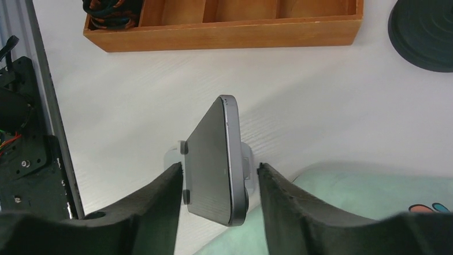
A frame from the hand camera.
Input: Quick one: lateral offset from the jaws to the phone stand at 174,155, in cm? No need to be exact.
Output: Looks like 6 cm to the left.
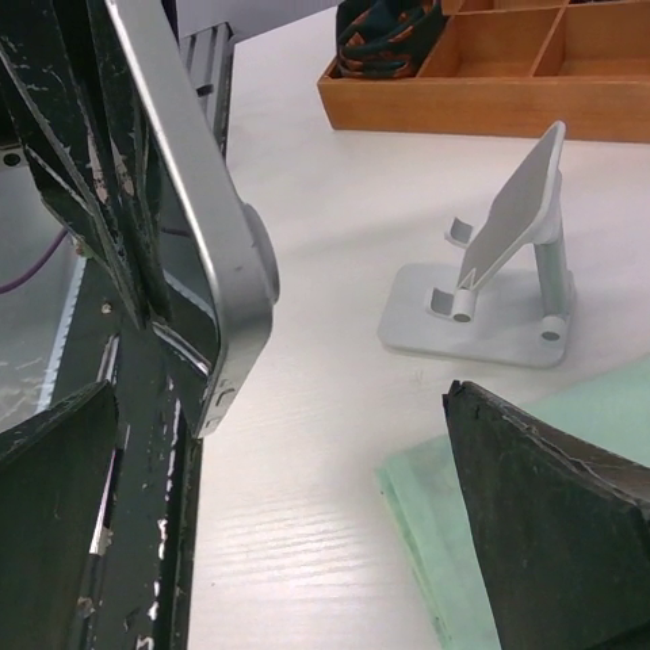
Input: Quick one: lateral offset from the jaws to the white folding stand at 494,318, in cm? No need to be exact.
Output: Looks like 13 cm to the right.
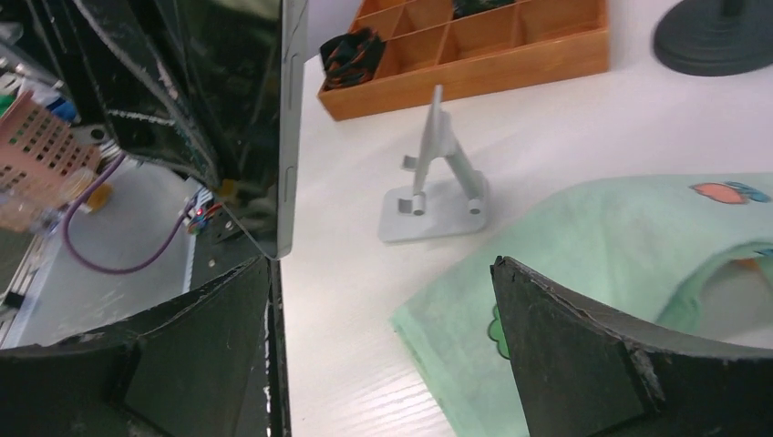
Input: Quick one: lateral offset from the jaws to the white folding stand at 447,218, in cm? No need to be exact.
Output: Looks like 6 cm to the right.
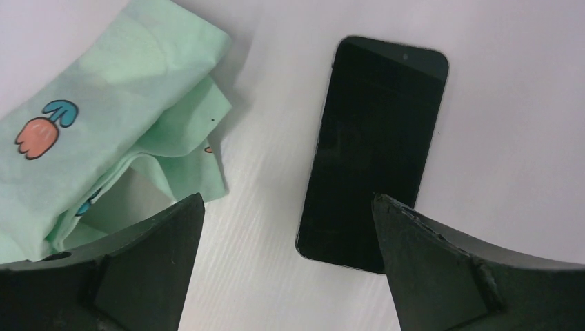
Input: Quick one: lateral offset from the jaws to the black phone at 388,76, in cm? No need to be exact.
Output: Looks like 6 cm to the right.
